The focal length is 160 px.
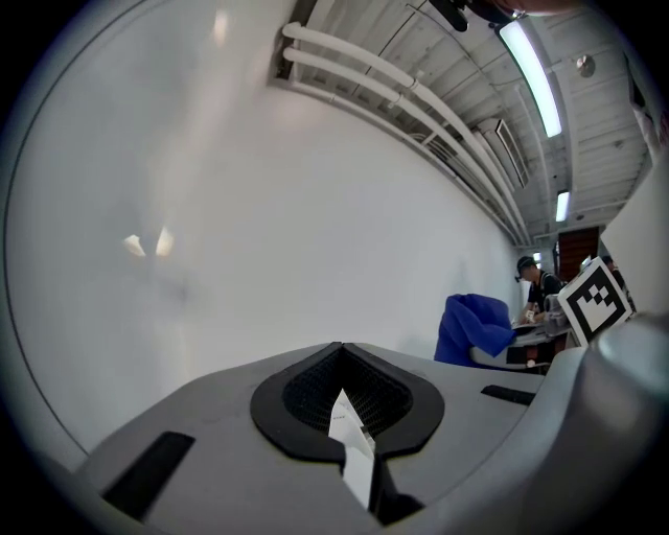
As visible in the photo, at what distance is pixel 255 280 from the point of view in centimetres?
70.6

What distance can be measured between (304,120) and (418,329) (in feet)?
5.874

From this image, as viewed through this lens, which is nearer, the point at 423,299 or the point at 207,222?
the point at 207,222

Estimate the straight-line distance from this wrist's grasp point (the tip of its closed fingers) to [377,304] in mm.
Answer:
937

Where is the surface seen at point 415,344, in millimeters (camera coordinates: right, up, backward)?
(635, -633, -1129)

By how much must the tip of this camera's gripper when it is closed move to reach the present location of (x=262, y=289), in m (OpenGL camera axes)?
(-0.367, -0.061, -0.608)

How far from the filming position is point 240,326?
666 mm

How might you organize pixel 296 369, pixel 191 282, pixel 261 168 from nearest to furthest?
pixel 296 369 → pixel 191 282 → pixel 261 168

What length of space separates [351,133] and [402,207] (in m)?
0.712

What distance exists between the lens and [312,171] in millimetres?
855

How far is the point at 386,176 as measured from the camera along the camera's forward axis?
1.104m

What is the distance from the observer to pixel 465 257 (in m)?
1.558

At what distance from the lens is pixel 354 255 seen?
0.938m

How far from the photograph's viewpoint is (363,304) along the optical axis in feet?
3.096

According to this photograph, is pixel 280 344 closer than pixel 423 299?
Yes

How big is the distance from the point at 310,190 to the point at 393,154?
909mm

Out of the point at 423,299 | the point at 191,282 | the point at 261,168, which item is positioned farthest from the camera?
the point at 423,299

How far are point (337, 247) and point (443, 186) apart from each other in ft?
5.099

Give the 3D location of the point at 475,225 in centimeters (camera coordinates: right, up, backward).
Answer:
(194.3, 58.4, -177.2)

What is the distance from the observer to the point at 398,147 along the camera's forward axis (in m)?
1.214

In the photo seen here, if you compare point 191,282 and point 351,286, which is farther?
point 351,286

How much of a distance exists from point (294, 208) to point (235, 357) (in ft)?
2.725

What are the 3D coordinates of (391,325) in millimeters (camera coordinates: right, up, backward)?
(378, -413, -1031)

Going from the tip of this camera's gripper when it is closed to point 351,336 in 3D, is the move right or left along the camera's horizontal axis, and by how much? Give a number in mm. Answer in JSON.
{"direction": "right", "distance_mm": 80}

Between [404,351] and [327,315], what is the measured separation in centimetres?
72.1

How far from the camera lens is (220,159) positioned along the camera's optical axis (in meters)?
0.633

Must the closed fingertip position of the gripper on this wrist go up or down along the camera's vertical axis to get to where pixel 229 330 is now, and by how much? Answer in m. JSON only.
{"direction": "down", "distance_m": 0.256}
